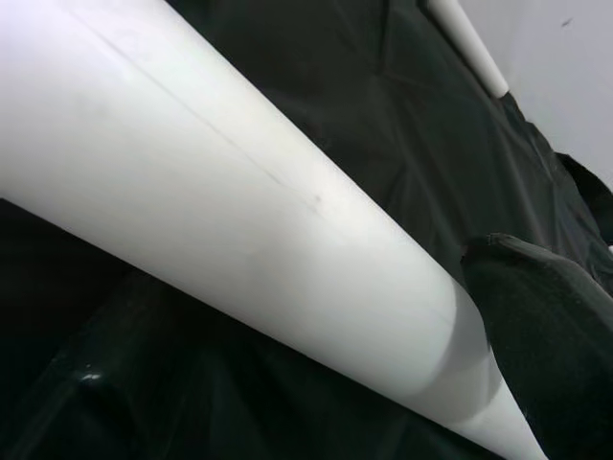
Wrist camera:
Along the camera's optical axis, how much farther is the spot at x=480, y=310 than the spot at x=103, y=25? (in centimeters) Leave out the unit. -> 3.0
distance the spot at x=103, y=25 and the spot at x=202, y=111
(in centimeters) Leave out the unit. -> 1.6
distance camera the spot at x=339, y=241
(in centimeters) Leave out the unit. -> 6.8
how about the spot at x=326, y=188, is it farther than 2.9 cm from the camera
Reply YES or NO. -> YES
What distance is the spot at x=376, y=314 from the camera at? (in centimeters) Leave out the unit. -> 7.4
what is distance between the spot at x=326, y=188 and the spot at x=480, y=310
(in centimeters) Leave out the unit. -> 4.3
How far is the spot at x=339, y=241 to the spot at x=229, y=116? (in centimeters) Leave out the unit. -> 2.7
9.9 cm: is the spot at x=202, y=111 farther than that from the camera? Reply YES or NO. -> NO
